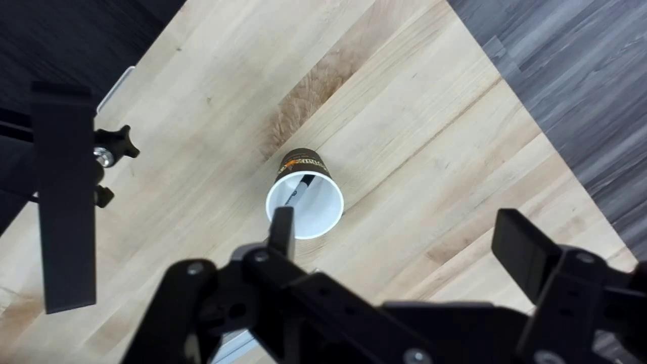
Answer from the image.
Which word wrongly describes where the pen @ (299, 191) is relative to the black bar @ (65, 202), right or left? left
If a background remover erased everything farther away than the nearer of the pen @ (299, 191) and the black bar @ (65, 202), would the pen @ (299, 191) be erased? yes
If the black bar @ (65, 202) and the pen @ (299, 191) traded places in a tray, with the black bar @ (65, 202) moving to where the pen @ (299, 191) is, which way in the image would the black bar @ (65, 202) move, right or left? right
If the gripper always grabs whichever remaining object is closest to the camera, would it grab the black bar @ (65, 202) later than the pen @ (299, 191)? no
